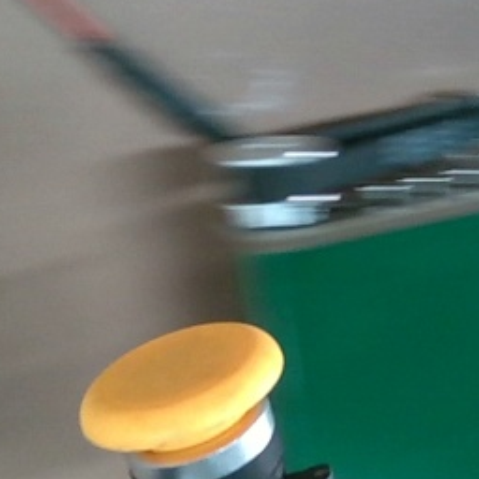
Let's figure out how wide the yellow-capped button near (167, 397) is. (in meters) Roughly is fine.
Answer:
My estimate is 0.04 meters.
